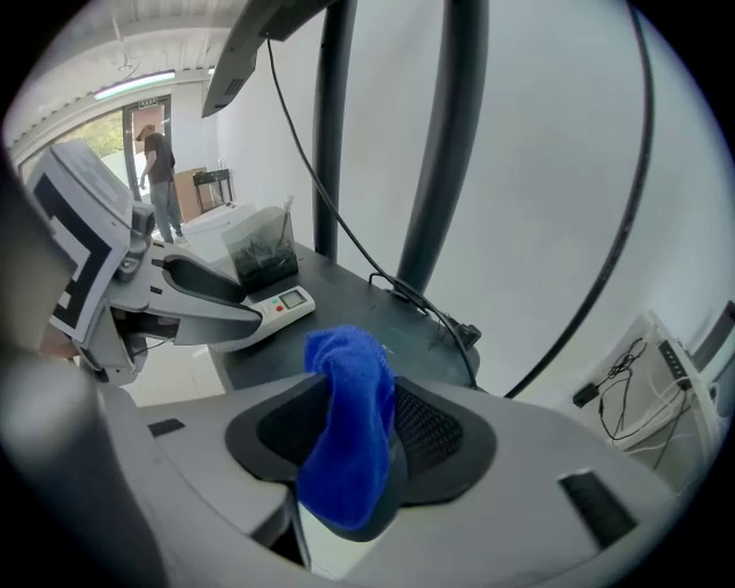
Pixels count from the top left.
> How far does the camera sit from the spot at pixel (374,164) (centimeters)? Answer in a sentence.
Looking through the camera, the spot at pixel (374,164) is about 51.5 cm away.
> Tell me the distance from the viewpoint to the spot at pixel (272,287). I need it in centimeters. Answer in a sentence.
The range from the camera to the spot at pixel (272,287) is 23.2 cm.
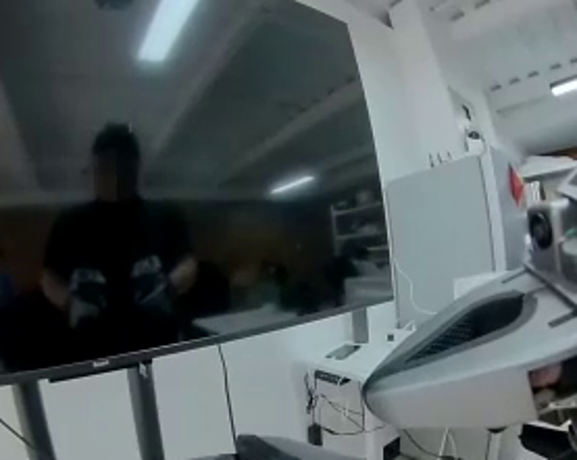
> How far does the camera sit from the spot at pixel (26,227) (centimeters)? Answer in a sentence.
Looking through the camera, the spot at pixel (26,227) is about 30.0 cm away.
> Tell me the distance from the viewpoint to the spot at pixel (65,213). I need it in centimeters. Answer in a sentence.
The range from the camera to the spot at pixel (65,213) is 33.2 cm.
